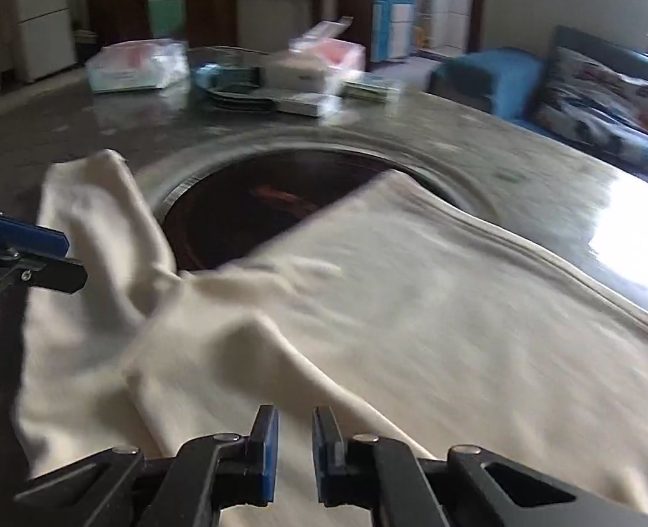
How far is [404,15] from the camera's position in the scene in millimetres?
3299

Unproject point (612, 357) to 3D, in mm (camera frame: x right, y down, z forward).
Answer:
(174, 51, 234)

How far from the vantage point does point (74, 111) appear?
0.560 metres

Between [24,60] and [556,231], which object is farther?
[24,60]

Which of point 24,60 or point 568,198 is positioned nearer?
point 568,198

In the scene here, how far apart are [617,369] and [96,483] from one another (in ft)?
0.872

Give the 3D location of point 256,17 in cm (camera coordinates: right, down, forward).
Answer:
(-40.9, -160.3, 268.0)

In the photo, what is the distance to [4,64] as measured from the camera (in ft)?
11.197

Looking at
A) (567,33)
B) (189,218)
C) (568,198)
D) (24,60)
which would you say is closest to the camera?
(189,218)

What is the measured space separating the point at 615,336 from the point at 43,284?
1.125 feet

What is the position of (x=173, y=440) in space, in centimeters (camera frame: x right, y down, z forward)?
(-6.4, 7.5, 18.0)

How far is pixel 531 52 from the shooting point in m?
1.854

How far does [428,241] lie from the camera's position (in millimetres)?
326

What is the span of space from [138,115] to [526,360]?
1.673 feet

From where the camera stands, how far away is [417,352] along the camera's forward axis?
238 mm

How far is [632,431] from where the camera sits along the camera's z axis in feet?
0.629

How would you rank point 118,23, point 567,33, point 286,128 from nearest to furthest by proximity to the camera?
point 286,128
point 567,33
point 118,23

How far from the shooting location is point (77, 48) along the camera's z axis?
3859 mm

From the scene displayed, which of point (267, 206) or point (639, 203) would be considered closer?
point (267, 206)

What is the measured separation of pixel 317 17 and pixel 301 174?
2515mm

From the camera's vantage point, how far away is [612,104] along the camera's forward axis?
1.472 m

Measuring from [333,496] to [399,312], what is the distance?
178mm

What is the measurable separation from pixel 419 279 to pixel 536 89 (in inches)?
67.94
